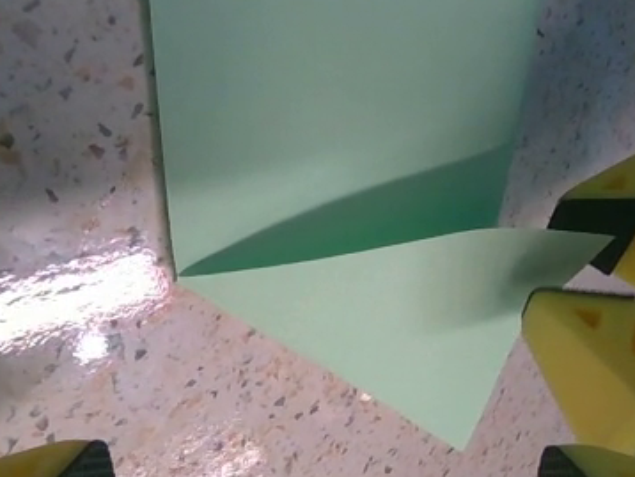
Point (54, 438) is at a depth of 110 millimeters.
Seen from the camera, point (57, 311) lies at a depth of 103 millimeters.
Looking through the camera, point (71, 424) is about 112 millimeters away.
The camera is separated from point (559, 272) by 174 millimeters.
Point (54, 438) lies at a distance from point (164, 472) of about 27 millimeters.
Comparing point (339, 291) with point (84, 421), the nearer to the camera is point (84, 421).
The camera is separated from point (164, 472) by 130 millimeters.
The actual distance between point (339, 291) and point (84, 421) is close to 58 millimeters.
